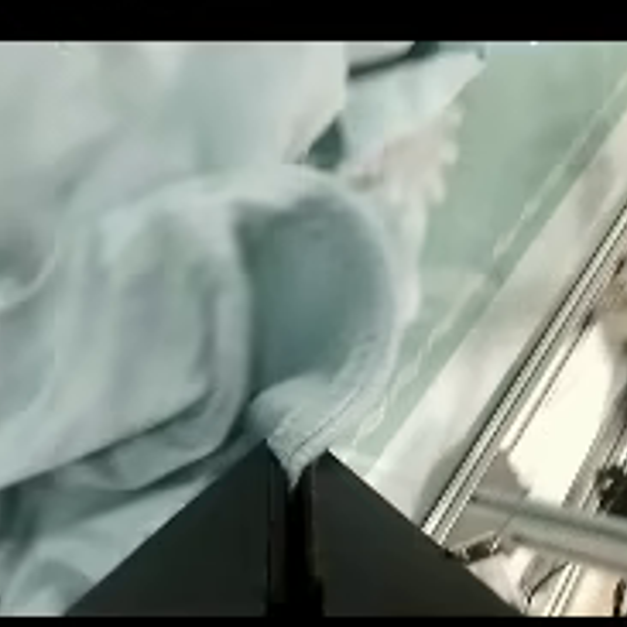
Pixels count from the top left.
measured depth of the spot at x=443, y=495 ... 426 millimetres
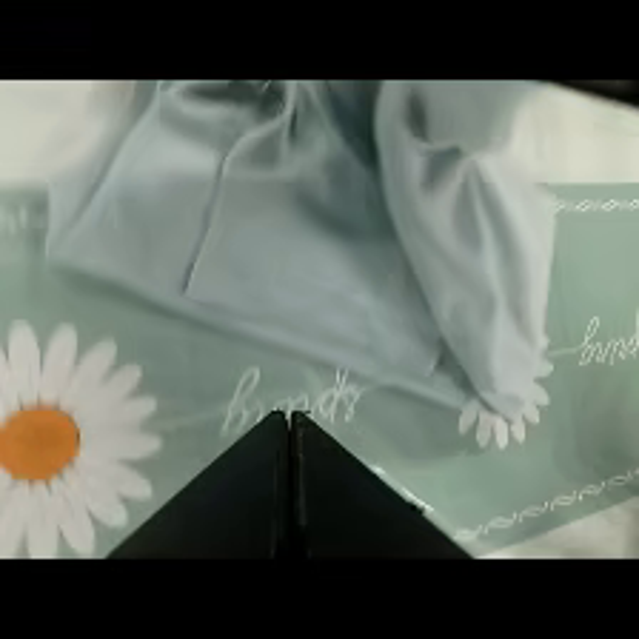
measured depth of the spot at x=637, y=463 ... 569 millimetres
